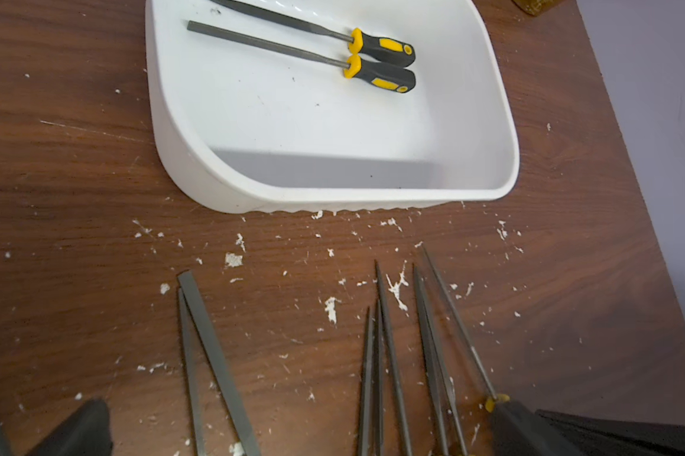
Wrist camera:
Q: Do you need to move left to be aligned with the white storage box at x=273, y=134?
A: Yes
Q: What's the approach-axis offset to the white storage box from the fingertips? A rough figure will do. Reply in plain English.
A: 175 millimetres from the fingertips.
